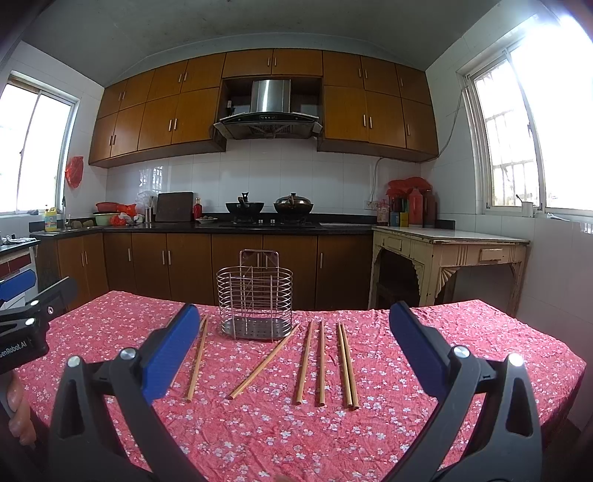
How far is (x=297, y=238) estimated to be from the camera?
4.923 ft

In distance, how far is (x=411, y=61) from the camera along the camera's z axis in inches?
56.73

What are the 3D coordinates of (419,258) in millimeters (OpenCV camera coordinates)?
(512, 70, 845)

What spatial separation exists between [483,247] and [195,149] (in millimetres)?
2185

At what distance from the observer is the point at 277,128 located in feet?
5.57

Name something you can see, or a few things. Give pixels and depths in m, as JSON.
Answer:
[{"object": "cream carved side table", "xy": [450, 247], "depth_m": 0.739}]

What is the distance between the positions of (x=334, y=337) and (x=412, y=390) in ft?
0.65

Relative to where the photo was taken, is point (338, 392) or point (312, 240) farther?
point (312, 240)

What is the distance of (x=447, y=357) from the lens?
0.204 feet

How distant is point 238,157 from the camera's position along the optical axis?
1.95m

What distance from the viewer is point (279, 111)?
1.63 m

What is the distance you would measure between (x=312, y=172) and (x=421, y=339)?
202.2 cm

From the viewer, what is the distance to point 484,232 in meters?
1.16

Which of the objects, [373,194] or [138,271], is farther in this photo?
[373,194]

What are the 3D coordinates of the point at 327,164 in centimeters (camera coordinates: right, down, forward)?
(29.2, -70.8, 197.9)

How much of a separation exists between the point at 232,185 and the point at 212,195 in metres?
0.21

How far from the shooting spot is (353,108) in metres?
1.58

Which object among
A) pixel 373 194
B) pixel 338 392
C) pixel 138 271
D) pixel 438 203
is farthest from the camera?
pixel 373 194
